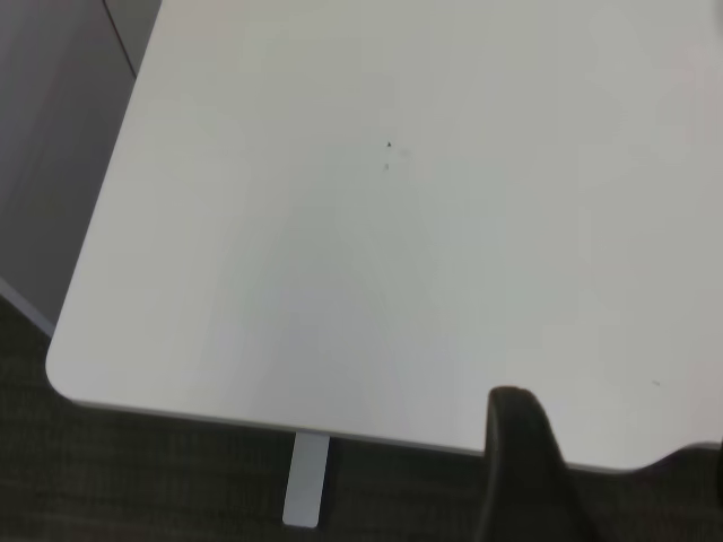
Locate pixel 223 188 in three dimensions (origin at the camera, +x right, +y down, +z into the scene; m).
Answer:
(-0.117, -0.073, 0.553)

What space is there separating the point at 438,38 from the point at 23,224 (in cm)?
60.1

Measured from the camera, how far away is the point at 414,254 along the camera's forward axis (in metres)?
0.526

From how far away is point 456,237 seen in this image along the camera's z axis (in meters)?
0.531

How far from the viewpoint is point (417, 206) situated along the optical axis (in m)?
0.543

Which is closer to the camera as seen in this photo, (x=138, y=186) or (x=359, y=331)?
(x=359, y=331)

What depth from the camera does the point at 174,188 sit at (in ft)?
1.815

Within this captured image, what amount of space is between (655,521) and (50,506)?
3.823ft

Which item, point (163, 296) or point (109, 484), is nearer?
point (163, 296)

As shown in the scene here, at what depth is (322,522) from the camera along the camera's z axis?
4.408 feet

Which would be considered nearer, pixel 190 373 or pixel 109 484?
pixel 190 373

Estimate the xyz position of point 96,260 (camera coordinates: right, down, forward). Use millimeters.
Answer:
(-207, -14, 529)

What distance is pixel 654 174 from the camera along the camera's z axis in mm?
551

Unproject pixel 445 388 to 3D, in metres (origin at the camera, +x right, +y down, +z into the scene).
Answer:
(0.053, 0.077, 0.482)

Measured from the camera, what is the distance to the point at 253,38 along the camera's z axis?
61.3 cm

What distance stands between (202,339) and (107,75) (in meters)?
0.709

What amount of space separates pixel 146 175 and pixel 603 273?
364 millimetres

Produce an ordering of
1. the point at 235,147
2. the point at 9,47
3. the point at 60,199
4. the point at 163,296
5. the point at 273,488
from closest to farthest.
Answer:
the point at 163,296 < the point at 235,147 < the point at 9,47 < the point at 60,199 < the point at 273,488

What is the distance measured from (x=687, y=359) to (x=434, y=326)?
6.97 inches

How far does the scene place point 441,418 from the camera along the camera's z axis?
0.474m

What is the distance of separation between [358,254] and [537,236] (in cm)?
13.7

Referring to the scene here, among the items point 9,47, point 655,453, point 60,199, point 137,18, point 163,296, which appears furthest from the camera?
point 137,18

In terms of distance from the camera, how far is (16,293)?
0.908 meters
